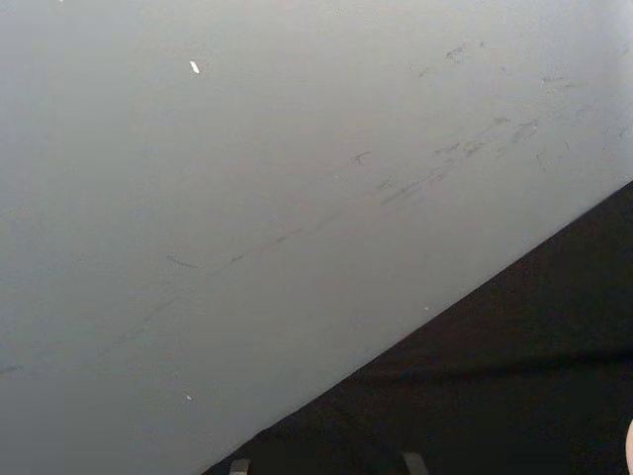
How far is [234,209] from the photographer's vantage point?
1.266 ft

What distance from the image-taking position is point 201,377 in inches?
15.71

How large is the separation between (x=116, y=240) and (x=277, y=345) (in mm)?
194

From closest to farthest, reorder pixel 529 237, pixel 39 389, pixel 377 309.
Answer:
pixel 39 389 < pixel 377 309 < pixel 529 237

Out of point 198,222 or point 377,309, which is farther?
point 377,309

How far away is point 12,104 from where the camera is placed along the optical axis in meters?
0.313

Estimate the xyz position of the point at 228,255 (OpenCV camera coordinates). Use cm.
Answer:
(-8.9, 2.4, 39.1)

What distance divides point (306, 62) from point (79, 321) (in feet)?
1.070

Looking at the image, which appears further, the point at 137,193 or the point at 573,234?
the point at 573,234

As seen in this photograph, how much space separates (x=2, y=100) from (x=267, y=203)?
0.763 ft

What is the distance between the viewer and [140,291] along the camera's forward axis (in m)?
0.368

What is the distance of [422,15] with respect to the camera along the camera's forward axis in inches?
16.64

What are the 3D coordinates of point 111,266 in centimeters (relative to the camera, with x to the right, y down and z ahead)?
(-19.0, 3.2, 35.6)

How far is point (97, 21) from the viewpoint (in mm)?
323

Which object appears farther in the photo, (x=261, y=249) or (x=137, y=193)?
(x=261, y=249)

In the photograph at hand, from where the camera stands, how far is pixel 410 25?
42.0 cm

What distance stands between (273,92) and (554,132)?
1.235ft

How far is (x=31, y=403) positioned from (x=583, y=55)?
736 mm

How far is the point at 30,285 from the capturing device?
33.6 cm

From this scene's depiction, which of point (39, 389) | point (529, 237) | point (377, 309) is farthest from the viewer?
point (529, 237)

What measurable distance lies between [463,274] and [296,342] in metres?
0.227

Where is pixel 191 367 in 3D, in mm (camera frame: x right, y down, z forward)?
(-129, 138, 394)

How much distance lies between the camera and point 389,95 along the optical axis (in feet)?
1.389
